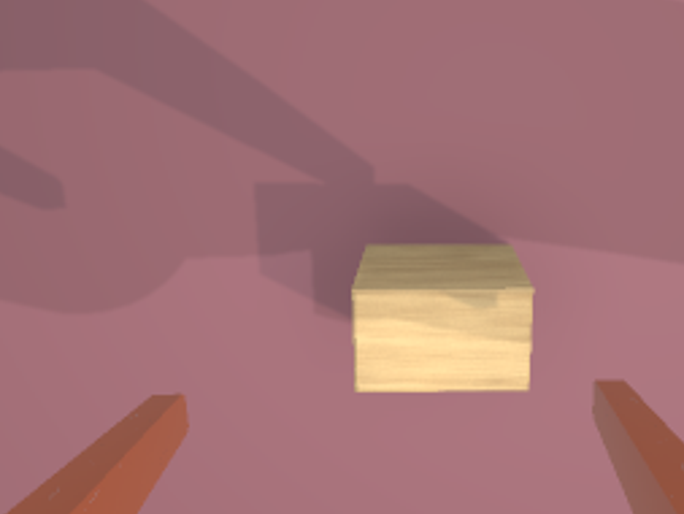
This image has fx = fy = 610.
am i right that the spot at pixel (114,271) is further from camera than the block at (442,317)
Answer yes or no. Answer: Yes
Find the distance between the spot at pixel (114,271) and the block at (442,317). Give it in centimeters. Leave out the unit. Answer: 11.4
camera to the spot at pixel (101,196) distance pls
Give it in centimeters. Leave out the unit. Answer: 20.9
What distance is the spot at pixel (658,139) from the camera at? Give it in centimeters. Leave out the unit. Answer: 17.8
What's the depth to the spot at pixel (428,271)? Give it in centimeters. Leave out the unit. Answer: 17.2
In this picture, how far from the camera is the spot at pixel (228,112)? Give it in centimeters. Leave out the unit. Answer: 19.5
